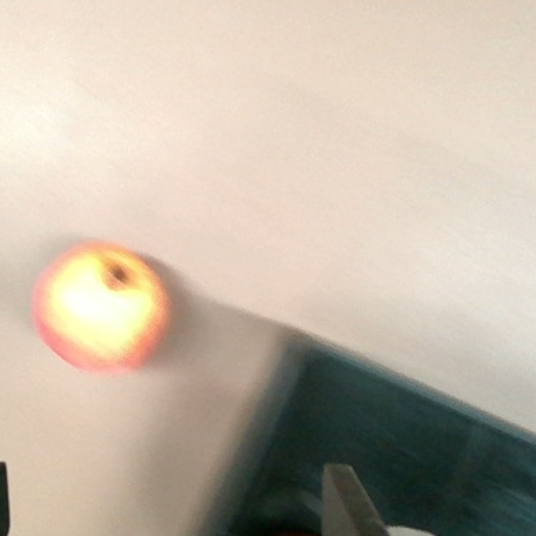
Starting from the middle of the photo, should the arm slide right or left to avoid the apple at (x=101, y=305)?
A: right
B: left
Answer:
A
Swinging the camera right or left would put the apple closer to the centre of view. Which is it?
A: left
B: right
Answer:
A
